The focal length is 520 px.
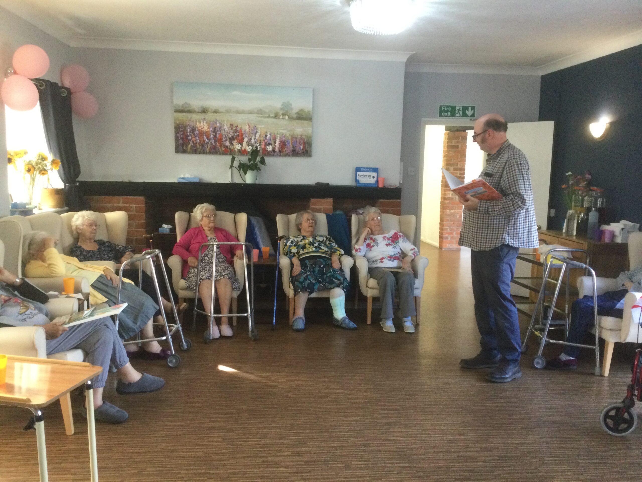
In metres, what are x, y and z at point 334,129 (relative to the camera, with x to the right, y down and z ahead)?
(0.16, -1.26, 5.93)

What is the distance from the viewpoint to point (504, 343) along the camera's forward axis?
3314mm

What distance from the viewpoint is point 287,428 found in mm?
2654

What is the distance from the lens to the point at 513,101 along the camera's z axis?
257 inches

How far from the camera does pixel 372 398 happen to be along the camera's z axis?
304cm

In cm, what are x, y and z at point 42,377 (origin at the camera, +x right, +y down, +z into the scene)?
(-94, 46, 176)

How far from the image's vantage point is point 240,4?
4145mm

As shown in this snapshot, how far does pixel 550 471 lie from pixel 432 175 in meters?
7.82

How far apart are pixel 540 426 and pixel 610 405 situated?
353 millimetres

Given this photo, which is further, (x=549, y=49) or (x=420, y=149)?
(x=420, y=149)

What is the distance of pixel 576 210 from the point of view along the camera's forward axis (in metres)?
5.10

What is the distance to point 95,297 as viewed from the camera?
338 cm

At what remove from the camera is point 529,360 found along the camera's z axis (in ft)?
12.4

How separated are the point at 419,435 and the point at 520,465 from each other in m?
0.48

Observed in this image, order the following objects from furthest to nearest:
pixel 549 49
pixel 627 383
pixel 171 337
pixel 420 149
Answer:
pixel 420 149 > pixel 549 49 > pixel 171 337 > pixel 627 383

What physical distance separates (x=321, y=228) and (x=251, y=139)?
146 cm

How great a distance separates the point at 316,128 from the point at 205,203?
5.78ft

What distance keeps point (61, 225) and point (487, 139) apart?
3159 millimetres

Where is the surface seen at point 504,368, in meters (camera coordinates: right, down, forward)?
(1.16, 0.80, 3.32)

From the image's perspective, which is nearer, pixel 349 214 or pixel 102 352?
pixel 102 352

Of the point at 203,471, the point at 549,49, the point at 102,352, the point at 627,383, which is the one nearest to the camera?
the point at 203,471

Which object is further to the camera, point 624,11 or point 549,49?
point 549,49

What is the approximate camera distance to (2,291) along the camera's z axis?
8.98 ft
